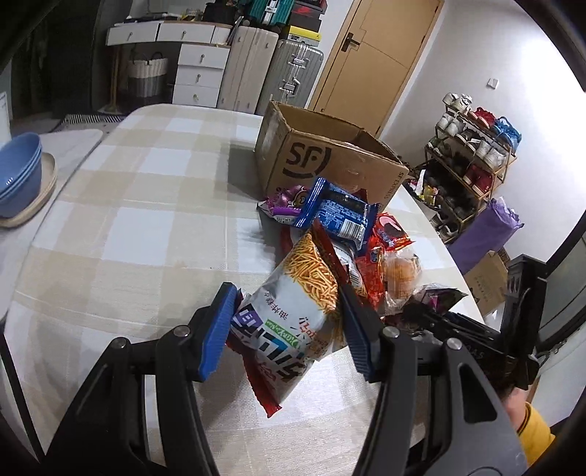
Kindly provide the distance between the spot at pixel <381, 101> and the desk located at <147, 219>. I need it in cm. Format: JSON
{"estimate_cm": 306.4}

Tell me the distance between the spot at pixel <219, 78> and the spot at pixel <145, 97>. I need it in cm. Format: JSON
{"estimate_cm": 71.7}

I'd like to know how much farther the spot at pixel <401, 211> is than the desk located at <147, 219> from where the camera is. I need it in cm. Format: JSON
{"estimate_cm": 19.9}

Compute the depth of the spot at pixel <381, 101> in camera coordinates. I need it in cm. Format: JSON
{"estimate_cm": 238.1}

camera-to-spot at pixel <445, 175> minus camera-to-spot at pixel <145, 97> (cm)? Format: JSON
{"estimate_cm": 25.8}

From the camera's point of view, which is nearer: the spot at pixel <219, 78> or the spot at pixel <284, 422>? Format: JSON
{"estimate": "spot at pixel <284, 422>"}

